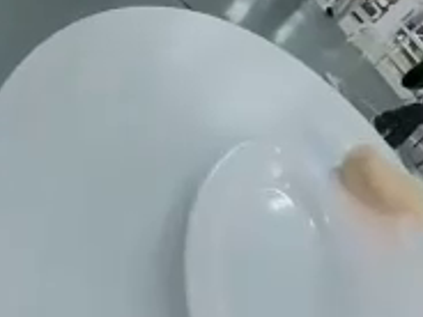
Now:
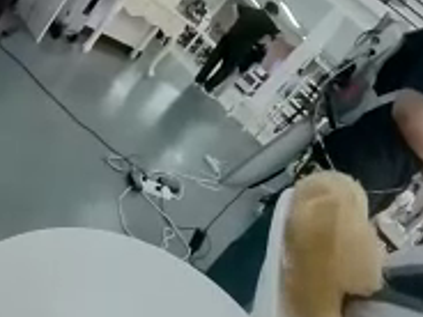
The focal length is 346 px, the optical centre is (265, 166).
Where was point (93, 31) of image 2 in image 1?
out of view
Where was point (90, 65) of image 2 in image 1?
out of view
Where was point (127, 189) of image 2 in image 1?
hidden
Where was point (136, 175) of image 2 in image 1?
hidden
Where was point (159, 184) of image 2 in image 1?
hidden
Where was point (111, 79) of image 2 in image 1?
out of view
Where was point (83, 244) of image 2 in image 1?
[247, 43]
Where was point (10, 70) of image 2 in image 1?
out of view
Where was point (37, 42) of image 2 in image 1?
out of view
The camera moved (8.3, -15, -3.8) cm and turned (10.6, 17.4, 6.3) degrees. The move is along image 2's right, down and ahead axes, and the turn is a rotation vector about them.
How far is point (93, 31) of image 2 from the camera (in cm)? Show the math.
Same point in image 1: out of view, so can't triangulate
Estimated depth ≈ 287.2 cm
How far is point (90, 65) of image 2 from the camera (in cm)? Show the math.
Same point in image 1: out of view, so can't triangulate
Estimated depth ≈ 268.1 cm
